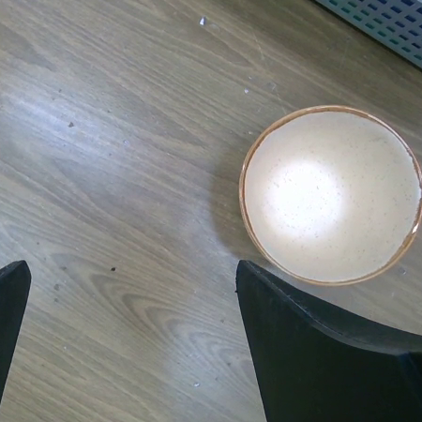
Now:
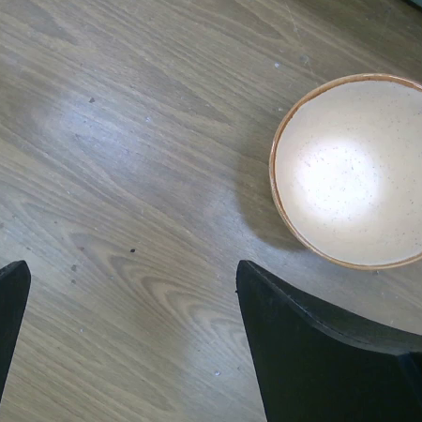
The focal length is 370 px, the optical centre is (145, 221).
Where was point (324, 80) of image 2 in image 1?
[290, 105]
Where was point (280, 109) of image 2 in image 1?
[250, 132]
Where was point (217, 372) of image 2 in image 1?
[196, 383]
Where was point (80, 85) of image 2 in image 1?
[59, 110]
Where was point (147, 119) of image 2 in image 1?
[125, 143]
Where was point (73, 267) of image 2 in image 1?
[56, 286]
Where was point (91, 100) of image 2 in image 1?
[70, 125]
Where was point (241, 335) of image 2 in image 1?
[218, 347]
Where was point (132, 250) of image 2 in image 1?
[113, 269]
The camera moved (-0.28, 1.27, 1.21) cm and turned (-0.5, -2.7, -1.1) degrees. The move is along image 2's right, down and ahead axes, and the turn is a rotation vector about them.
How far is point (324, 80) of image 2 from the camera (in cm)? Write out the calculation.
Same point in image 1: (290, 105)
Lens distortion: small
With the camera's turn undone = (290, 105) rotated by (0.5, 2.7, 1.1) degrees = (313, 102)
Parallax in y = 102 − 80 = 22 px
Pixels from centre = 102 − 221 = -119 px
Depth = (focal length × move down − pixels from centre × move ahead) / parallax = (370 × 1.27 − (-119) × 1.21) / 22 = (469.9 − (-143.99)) / 22 = 613.89 / 22 = 27.9 cm
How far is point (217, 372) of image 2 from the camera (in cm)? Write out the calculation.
Same point in image 1: (196, 383)
Lens distortion: small
With the camera's turn undone = (196, 383) rotated by (0.5, 2.7, 1.1) degrees = (211, 381)
Parallax in y = 381 − 372 = 9 px, too small to triangulate
Depth by eye ≈ 28.0 cm
